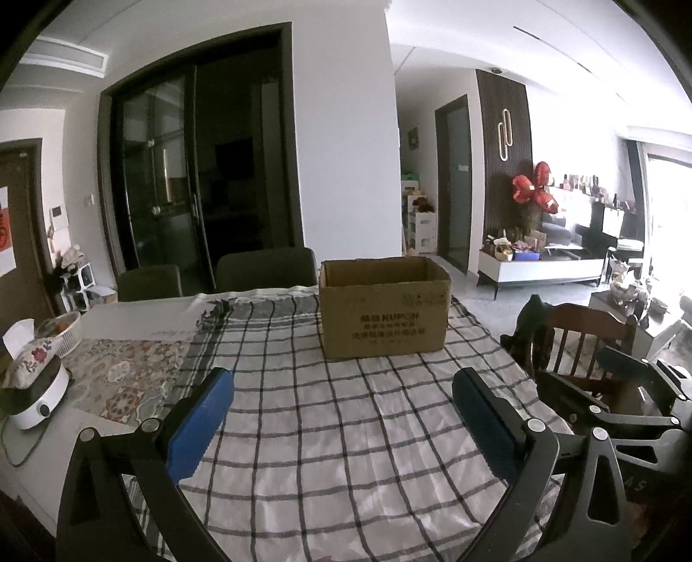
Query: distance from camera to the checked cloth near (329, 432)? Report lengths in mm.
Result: 337 mm from the camera.
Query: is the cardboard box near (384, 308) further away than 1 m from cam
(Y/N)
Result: N
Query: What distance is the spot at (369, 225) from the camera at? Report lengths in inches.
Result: Estimated at 60.6 in.
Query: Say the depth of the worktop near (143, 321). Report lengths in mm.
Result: The worktop near (143, 321) sits about 670 mm away.
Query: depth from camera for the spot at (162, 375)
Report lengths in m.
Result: The camera is 0.441 m from the spot at (162, 375).
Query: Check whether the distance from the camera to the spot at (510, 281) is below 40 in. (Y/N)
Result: N
